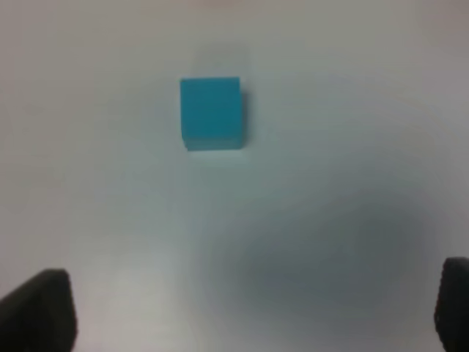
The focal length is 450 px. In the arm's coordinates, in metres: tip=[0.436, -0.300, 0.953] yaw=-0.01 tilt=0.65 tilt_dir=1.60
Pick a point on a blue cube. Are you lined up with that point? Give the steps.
Blue cube: pixel (210, 100)
Spot straight below the gripper: (237, 292)
Gap right in the image ≈ -0.017 m
Gap up in the image ≈ 0.124 m
Image right, in the arm's axes = (cos(yaw), sin(yaw)) = (cos(-0.01), sin(-0.01)) = (1.000, -0.010)
Image up, in the arm's axes = (-sin(yaw), cos(yaw)) = (0.010, 1.000)
Move = gap right × image right + gap up × image up = -0.017 × (1.000, -0.010) + 0.124 × (0.010, 1.000) = (-0.016, 0.124) m
New position = tip + move = (0.436, -0.300) + (-0.016, 0.124) = (0.420, -0.176) m
Distance to move = √((-0.016)² + 0.124²) = 0.125 m
Lined up (within 0.02 m)? 0.125 ≥ 0.02, so no
